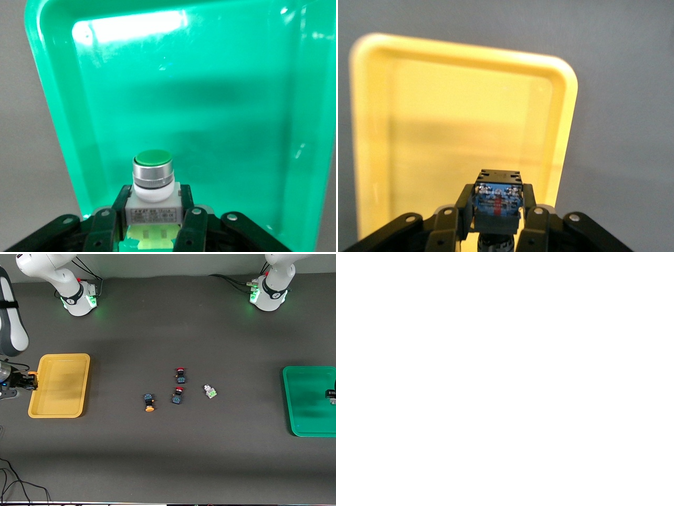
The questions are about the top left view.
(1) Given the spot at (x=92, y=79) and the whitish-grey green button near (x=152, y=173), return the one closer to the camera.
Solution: whitish-grey green button near (x=152, y=173)
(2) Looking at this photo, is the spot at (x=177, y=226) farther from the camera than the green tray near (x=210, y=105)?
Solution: no
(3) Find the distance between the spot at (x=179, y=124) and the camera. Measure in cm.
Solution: 22.0
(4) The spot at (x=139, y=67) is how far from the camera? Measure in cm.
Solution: 20.1
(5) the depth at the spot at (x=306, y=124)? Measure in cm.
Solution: 20.2
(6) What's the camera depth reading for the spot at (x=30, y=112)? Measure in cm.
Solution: 22.0
